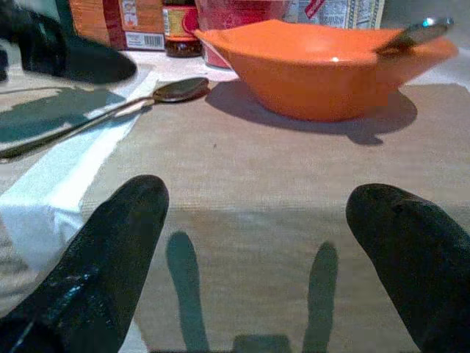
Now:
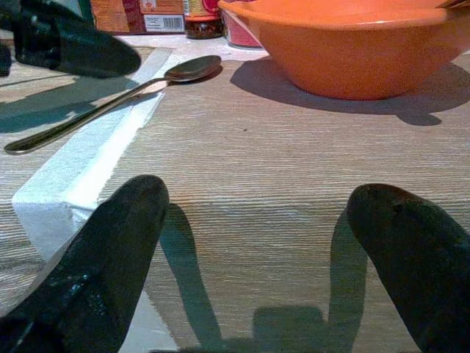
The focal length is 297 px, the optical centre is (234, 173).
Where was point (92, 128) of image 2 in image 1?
[74, 139]
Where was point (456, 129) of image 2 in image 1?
[394, 149]
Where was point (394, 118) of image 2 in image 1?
[344, 138]
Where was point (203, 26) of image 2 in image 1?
[182, 46]
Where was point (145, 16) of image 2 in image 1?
[127, 33]
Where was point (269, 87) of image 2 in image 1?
[240, 106]
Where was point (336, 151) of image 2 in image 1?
[292, 166]
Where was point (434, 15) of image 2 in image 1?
[369, 57]
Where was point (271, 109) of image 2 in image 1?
[239, 127]
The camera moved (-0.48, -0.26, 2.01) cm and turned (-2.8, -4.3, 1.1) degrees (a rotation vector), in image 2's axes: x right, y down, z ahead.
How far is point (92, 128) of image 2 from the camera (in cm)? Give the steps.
Match in image 1: (74, 139)
Lens distortion: small
Corrected for the turn = (74, 139) rotated by (2.8, 4.3, -1.1) degrees = (100, 128)
Disparity in x = 100 - 92 = 8 px, too small to triangulate
Depth by eye ~ 18.6 cm
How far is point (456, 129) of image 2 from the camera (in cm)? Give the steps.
Match in image 1: (394, 149)
Lens distortion: small
Corrected for the turn = (394, 149) rotated by (2.8, 4.3, -1.1) degrees = (424, 129)
Disparity in x = 424 - 456 = -32 px
Pixels from centre = 424 - 234 = 190 px
Depth = (focal length * move right - pixels from centre * move ahead) / disparity = (297 * (-0.48) - 190 * 2.01) / (-32) = (-142.56 - 381.9) / (-32) = -524.46 / (-32) = 16.4 cm
